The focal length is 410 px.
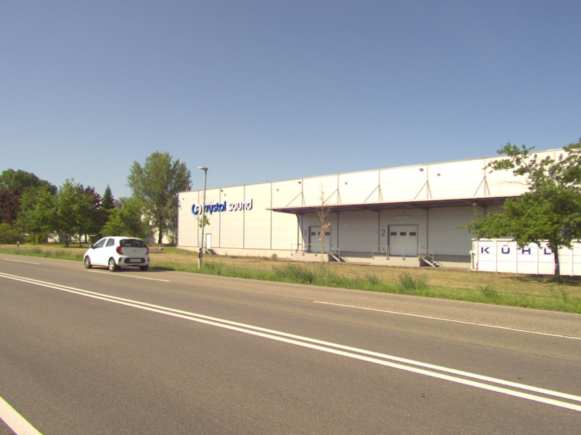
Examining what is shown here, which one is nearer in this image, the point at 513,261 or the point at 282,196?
the point at 513,261

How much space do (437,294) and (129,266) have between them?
1132 cm

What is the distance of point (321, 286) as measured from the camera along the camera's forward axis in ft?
43.5

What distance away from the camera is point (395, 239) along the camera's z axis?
40.6 m

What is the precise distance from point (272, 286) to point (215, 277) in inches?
161

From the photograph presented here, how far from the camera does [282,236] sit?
1968 inches

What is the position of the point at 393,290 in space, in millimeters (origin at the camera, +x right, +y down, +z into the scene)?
(2941, 2027, 11729)

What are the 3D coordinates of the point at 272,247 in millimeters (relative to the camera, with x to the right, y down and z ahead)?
(-2222, 3670, 50916)

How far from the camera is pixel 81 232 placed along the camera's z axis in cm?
5338

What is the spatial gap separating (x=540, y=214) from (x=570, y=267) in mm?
13487

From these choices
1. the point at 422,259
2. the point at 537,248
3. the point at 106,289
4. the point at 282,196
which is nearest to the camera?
the point at 106,289

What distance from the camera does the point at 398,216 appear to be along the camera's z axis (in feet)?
132

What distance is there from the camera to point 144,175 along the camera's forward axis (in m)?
77.9

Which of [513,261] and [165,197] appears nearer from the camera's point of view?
[513,261]

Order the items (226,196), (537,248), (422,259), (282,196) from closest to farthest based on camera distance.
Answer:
(537,248) → (422,259) → (282,196) → (226,196)

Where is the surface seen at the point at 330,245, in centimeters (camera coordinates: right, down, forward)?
(439, 298, 4545)

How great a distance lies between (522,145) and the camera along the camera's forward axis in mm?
17583

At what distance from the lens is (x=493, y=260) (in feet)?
94.4

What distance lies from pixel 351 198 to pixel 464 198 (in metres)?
11.6

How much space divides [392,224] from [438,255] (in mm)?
5294

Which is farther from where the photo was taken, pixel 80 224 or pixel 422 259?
pixel 80 224

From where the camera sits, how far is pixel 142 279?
14008 millimetres

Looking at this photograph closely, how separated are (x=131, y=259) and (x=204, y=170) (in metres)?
8.17
